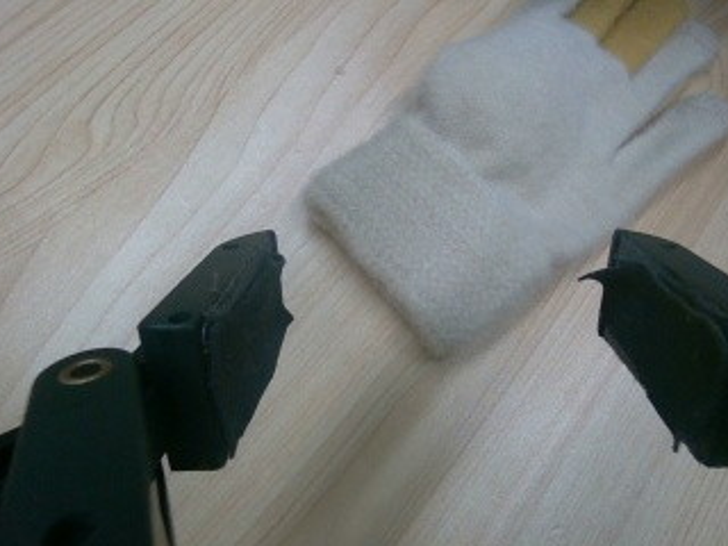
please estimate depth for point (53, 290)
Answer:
Roughly 0.16 m.
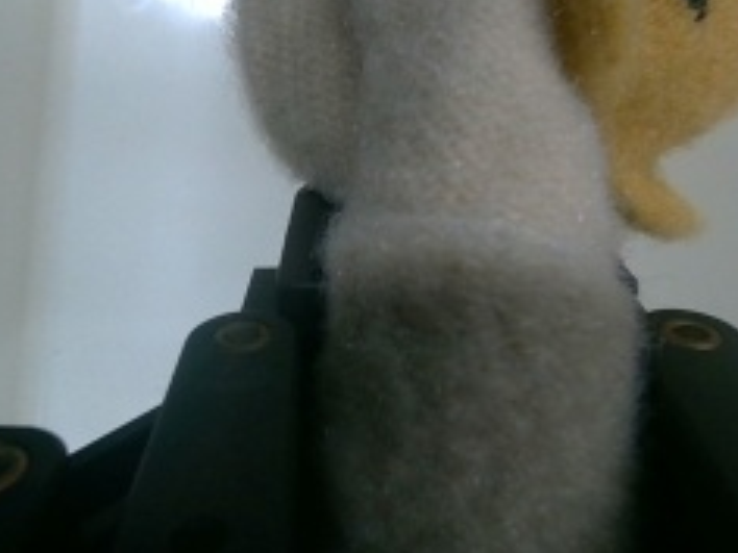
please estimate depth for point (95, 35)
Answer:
Roughly 0.21 m.
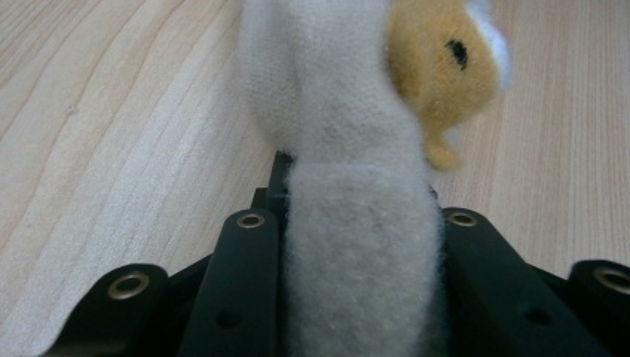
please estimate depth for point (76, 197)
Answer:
Roughly 0.10 m.
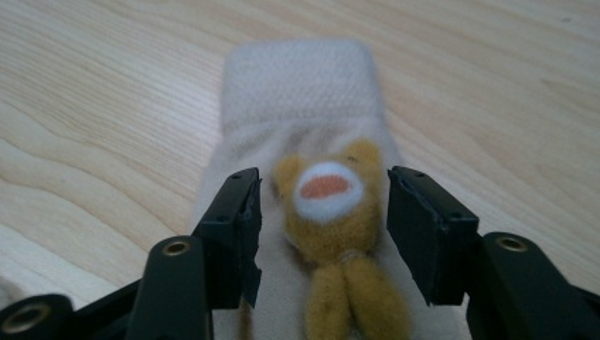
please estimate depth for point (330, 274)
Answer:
Roughly 0.09 m.
